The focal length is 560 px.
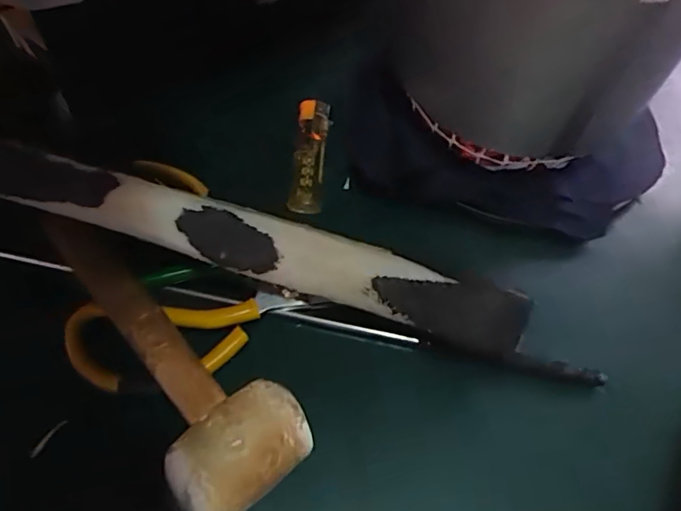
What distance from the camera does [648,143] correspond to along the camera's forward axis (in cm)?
39.3

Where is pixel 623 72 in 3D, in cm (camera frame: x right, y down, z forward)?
(15.5, -10.0, 32.0)

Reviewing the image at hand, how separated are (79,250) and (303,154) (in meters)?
0.151

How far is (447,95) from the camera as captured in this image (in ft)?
1.140

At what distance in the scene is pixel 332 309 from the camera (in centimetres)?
31.6

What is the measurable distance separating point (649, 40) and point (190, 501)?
0.323 meters

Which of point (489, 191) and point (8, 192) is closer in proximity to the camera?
point (8, 192)

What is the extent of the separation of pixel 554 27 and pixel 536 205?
0.335 feet

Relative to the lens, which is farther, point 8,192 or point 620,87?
point 620,87

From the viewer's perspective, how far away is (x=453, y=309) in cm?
28.8

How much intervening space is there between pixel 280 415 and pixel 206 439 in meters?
0.033

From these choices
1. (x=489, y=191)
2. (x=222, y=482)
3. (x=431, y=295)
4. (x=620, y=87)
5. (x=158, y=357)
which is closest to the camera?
(x=222, y=482)

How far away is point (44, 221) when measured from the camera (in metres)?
0.290

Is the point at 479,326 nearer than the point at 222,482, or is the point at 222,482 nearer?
the point at 222,482

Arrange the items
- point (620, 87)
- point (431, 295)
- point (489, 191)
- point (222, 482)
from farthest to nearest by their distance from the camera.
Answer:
point (489, 191) → point (620, 87) → point (431, 295) → point (222, 482)

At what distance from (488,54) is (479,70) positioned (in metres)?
0.010

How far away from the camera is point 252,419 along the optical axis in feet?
0.784

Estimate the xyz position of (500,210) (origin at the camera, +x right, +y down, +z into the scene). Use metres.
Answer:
(0.099, -0.027, 0.355)

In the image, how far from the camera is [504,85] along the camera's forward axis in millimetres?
339

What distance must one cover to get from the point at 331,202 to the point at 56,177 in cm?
16.3

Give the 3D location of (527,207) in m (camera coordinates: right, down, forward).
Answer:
(0.115, -0.029, 0.357)

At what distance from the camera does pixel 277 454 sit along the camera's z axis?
0.238m

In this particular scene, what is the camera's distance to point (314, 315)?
314 mm
